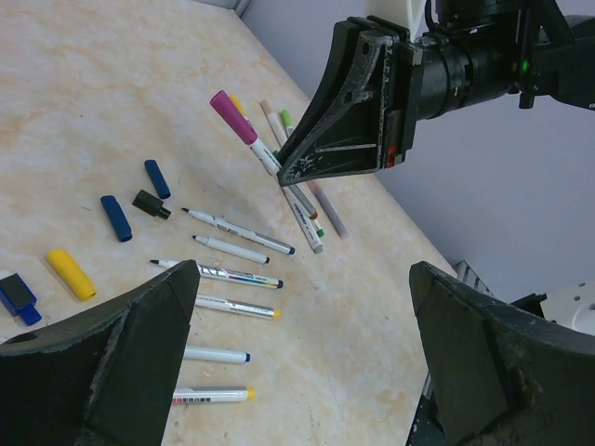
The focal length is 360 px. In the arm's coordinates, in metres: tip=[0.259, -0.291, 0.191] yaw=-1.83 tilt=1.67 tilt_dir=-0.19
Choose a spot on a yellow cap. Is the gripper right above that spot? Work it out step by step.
Yellow cap: at (60, 260)
Spot straight below the gripper: (158, 405)
Error right in the image ≈ -0.099 m
Error up in the image ≈ 0.070 m
Image right, in the arm's axes = (cos(yaw), sin(yaw)) = (cos(-1.83), sin(-1.83)) = (-0.256, -0.967)
Image up, in the arm's axes = (-sin(yaw), cos(yaw)) = (0.967, -0.256)
Move = error right × image right + error up × image up = -0.099 × (-0.256, -0.967) + 0.070 × (0.967, -0.256) = (0.093, 0.078) m
New position = tip + move = (0.259, -0.291) + (0.093, 0.078) = (0.352, -0.213) m
Length of the move = √(0.093² + 0.078²) = 0.121 m
Lined up (within 0.02 m)? 0.121 ≥ 0.02, so no
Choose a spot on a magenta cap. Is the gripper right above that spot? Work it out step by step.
Magenta cap: at (221, 102)
Spot straight below the gripper: (158, 405)
Error right in the image ≈ -0.053 m (measured in the arm's xy plane; from this camera angle, the point appears right of the landing spot)
Error up in the image ≈ 0.122 m
Image right, in the arm's axes = (cos(yaw), sin(yaw)) = (cos(-1.83), sin(-1.83)) = (-0.256, -0.967)
Image up, in the arm's axes = (-sin(yaw), cos(yaw)) = (0.967, -0.256)
Move = error right × image right + error up × image up = -0.053 × (-0.256, -0.967) + 0.122 × (0.967, -0.256) = (0.132, 0.020) m
New position = tip + move = (0.259, -0.291) + (0.132, 0.020) = (0.391, -0.271) m
Length of the move = √(0.132² + 0.020²) = 0.134 m
Lined up (within 0.02 m)? 0.134 ≥ 0.02, so no
